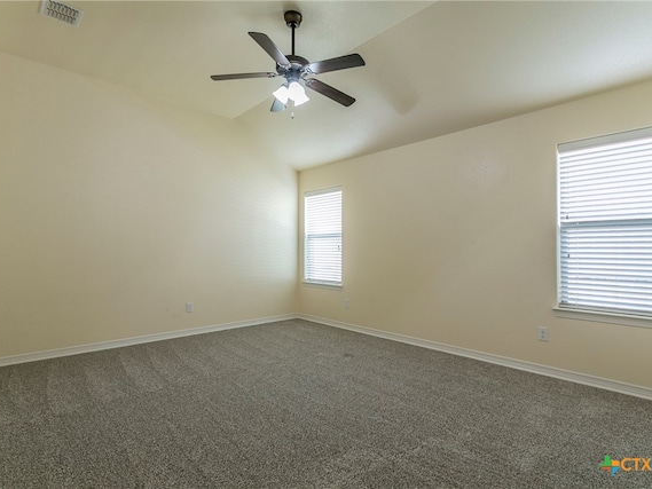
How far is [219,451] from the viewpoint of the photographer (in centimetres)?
194

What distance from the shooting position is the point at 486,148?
11.5ft

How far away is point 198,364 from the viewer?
11.2ft

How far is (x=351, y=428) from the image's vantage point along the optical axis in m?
2.18

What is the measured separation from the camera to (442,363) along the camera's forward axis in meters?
3.43

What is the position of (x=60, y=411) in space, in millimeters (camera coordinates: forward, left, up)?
(2424, 1863, -1174)

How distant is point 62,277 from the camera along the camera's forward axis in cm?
369

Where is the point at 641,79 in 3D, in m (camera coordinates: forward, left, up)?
(2.61, -2.45, 1.28)

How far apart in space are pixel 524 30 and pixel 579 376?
112 inches

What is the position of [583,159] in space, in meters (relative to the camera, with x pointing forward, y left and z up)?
(2.96, -2.26, 0.74)

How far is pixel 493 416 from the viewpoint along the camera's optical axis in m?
2.33

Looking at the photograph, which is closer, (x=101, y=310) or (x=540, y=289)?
(x=540, y=289)

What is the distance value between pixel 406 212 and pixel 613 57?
2.29 metres

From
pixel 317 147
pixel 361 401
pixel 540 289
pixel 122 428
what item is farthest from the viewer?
pixel 317 147

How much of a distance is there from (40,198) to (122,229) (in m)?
0.79

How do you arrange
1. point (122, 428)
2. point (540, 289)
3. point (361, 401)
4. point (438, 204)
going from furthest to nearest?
point (438, 204) > point (540, 289) > point (361, 401) > point (122, 428)

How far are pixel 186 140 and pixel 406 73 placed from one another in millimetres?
2946

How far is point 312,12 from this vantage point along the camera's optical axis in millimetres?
2627

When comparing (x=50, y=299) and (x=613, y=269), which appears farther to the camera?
(x=50, y=299)

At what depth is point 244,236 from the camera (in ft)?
16.8

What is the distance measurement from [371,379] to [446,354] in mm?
1169

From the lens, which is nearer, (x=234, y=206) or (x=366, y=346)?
(x=366, y=346)

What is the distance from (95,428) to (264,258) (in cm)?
331
